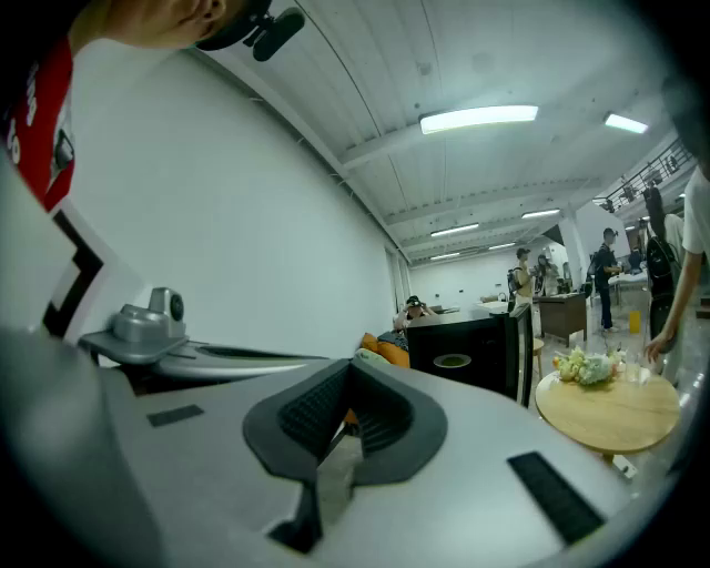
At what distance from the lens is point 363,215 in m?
2.79

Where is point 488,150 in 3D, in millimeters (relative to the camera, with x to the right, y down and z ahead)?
(1843, -1762, 1564)

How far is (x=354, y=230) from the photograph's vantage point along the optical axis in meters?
2.29

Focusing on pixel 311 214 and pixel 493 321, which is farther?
pixel 311 214

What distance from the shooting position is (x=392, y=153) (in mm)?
1796

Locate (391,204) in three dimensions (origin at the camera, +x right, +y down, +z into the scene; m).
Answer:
(0.722, -1.442, 3.039)

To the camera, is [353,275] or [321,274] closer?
[321,274]

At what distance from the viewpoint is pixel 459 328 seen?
547 millimetres

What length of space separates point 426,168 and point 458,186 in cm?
90.0

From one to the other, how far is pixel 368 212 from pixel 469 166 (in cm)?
187.7

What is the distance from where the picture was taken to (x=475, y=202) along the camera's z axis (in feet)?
8.83

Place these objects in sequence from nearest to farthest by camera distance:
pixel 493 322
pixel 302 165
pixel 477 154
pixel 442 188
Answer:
pixel 493 322, pixel 302 165, pixel 477 154, pixel 442 188

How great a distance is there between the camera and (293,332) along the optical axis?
1007 millimetres

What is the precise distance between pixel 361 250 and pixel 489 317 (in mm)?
1983

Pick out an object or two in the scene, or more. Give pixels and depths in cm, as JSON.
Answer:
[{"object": "fridge", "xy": [472, 361], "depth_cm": 56.0}]

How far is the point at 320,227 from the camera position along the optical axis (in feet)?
4.97

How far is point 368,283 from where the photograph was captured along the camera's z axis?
95.07 inches

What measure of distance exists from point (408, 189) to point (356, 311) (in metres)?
2.21
